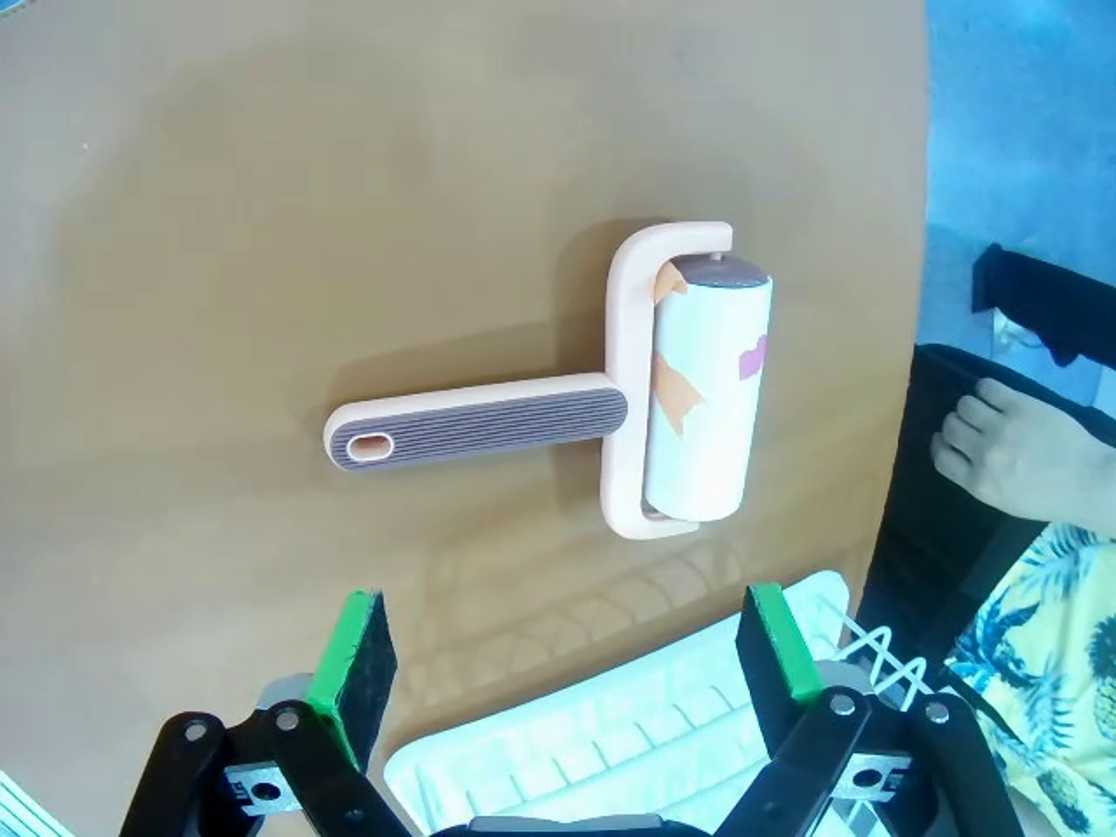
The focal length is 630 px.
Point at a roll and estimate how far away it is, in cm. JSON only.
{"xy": [710, 297], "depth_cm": 21.3}
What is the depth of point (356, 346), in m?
0.214
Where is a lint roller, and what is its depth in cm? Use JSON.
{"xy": [672, 401], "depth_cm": 23.7}
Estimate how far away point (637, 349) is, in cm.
23.6
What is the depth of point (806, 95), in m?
0.233
